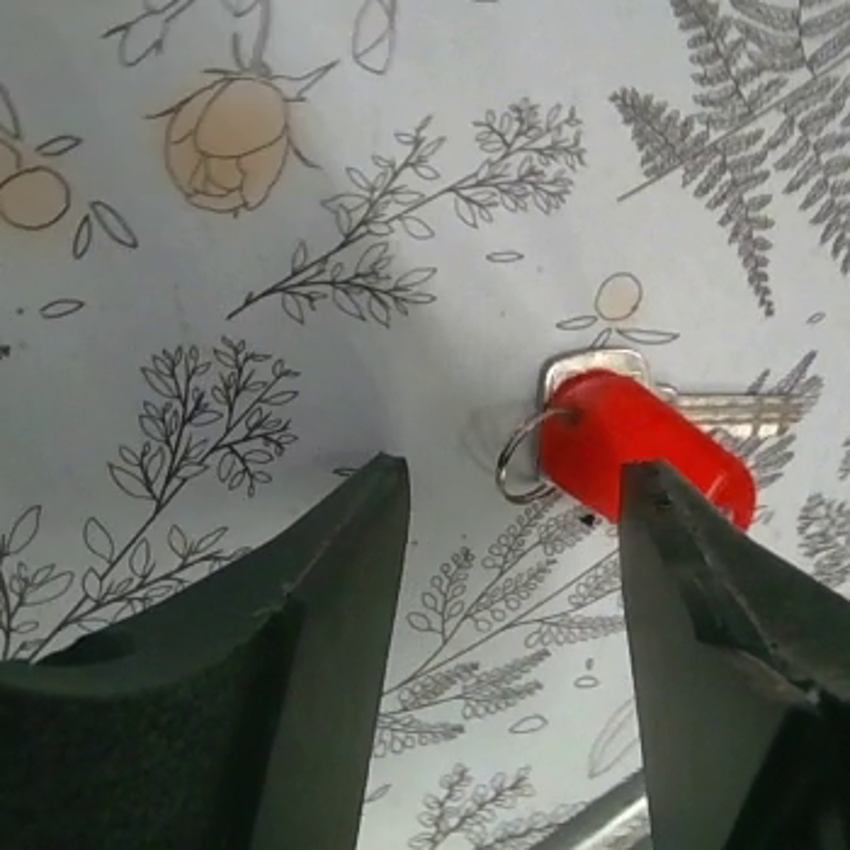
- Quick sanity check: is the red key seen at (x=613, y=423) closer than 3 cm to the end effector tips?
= yes
